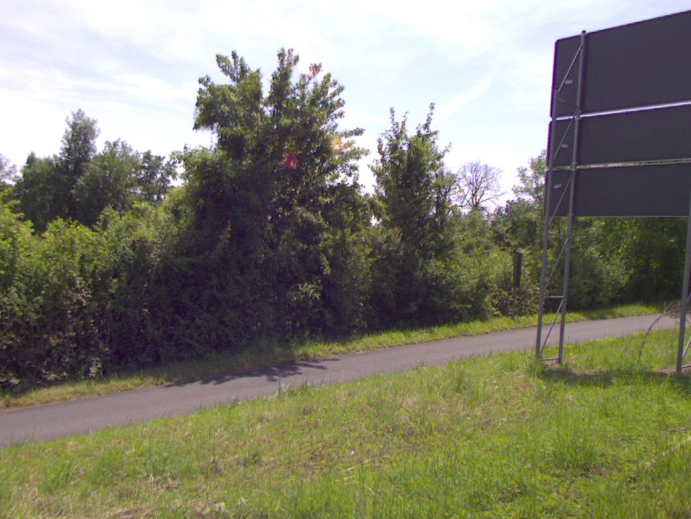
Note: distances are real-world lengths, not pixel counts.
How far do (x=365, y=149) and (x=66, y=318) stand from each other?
302 inches

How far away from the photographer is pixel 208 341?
1319cm

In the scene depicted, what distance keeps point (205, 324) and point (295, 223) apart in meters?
4.18

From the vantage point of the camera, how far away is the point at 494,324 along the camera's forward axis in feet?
57.5

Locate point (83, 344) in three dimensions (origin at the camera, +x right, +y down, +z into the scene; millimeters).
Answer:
(-4843, 1509, 11762)

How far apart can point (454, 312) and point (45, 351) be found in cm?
1083

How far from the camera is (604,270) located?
23555mm

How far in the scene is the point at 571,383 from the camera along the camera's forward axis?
29.1 feet

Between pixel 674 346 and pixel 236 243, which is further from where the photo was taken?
pixel 236 243

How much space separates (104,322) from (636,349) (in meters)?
9.35

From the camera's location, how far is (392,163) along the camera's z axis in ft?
64.3

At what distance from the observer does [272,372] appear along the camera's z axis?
12064 millimetres

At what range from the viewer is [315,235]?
1611 cm

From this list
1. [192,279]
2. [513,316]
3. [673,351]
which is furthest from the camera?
[513,316]

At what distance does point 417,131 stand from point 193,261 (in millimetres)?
8427

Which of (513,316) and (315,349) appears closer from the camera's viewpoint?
(315,349)

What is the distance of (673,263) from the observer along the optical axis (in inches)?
1042

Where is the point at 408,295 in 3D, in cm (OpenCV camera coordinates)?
(169, 96, 1886)

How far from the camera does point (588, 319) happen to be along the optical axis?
19.7 metres

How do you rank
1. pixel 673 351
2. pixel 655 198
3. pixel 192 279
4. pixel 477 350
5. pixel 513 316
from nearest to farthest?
pixel 655 198 → pixel 673 351 → pixel 192 279 → pixel 477 350 → pixel 513 316

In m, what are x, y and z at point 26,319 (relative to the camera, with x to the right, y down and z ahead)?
(-5.65, 1.02, 11.18)

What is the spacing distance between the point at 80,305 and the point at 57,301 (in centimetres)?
41
